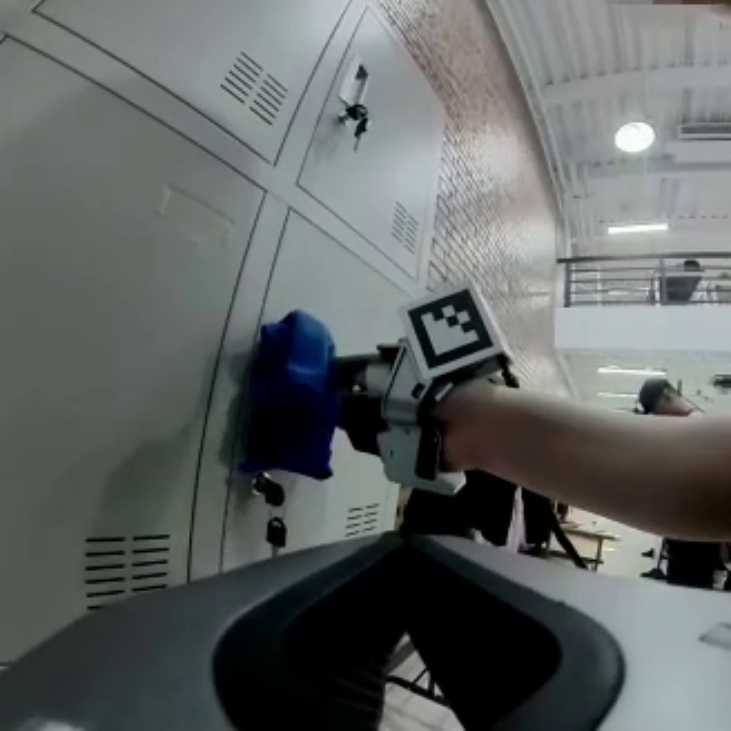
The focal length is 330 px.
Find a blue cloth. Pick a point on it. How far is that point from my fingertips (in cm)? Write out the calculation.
Where the fingertips would meet: pixel (427, 529), depth ≈ 11.0 cm
Blue cloth: pixel (297, 408), depth ≈ 27.5 cm
Forward = object depth − fingertip depth = 27.5 − 11.0 = 16.5 cm
Right of the fingertips ≈ -9.8 cm
Down from the fingertips ≈ -2.5 cm
Total distance = √(forward² + right² + down²) = √(16.5² + (-9.8)² + (-2.5)²) = 19.4 cm
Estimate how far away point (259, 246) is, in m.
0.290
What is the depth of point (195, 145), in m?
0.223
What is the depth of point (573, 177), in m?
3.958
